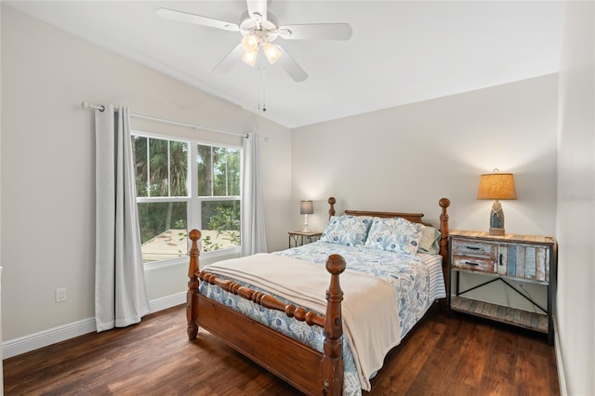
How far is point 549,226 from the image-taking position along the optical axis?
9.01ft

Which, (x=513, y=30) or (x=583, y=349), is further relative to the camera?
(x=513, y=30)

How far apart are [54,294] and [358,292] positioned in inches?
106

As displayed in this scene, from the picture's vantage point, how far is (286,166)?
4875mm

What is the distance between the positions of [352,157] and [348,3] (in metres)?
2.33

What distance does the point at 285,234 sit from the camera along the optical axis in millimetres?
4852

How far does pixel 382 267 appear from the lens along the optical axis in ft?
8.32

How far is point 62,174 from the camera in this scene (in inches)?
103

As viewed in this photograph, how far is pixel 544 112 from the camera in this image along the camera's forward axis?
277 cm

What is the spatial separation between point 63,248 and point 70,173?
70 centimetres

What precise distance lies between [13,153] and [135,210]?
103cm

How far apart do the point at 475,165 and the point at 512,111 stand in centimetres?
63

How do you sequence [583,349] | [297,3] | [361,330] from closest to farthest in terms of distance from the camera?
[583,349], [361,330], [297,3]

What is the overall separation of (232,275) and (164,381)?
0.85 meters

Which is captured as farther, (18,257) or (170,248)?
(170,248)

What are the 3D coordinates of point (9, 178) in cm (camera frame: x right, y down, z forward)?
(-236, -16, 235)

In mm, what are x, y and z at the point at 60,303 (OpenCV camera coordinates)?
(-2167, 967, 2631)

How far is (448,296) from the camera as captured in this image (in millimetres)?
2971

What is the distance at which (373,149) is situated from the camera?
397 cm

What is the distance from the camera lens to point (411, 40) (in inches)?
92.4

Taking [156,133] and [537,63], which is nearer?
[537,63]

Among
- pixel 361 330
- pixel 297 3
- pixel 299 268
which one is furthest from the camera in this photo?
pixel 299 268

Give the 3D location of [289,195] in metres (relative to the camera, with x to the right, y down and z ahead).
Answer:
(-0.14, -0.04, 4.93)
